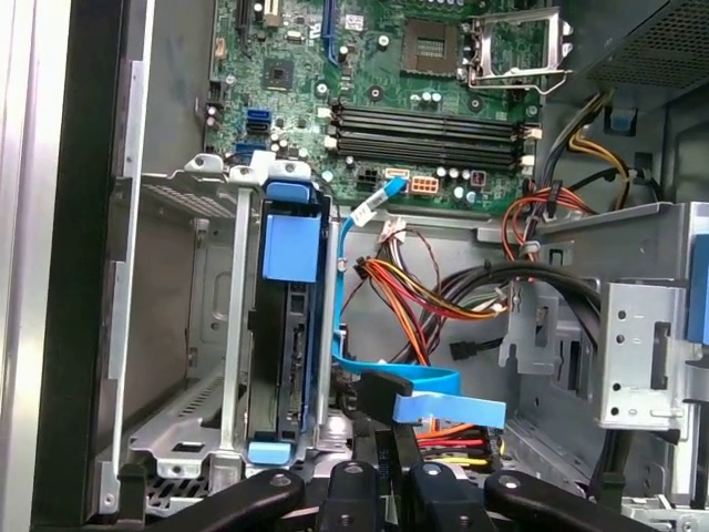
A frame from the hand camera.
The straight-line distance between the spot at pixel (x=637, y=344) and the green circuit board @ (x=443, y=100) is 22 cm.
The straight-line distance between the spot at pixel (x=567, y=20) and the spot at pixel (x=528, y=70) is 5 cm.
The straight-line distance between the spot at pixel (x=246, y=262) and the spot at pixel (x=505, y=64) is 26 cm.
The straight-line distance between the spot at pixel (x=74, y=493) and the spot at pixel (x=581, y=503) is 17 cm.
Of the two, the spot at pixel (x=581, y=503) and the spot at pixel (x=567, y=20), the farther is the spot at pixel (x=567, y=20).
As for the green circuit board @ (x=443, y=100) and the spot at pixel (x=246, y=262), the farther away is the green circuit board @ (x=443, y=100).
